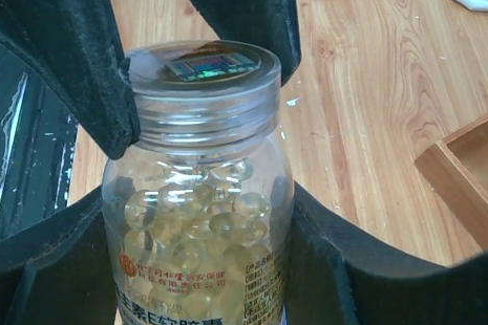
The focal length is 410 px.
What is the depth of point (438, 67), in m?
0.465
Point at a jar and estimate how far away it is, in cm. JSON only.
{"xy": [197, 196], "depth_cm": 8.5}
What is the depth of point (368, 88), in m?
0.450
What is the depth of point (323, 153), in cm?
41.2
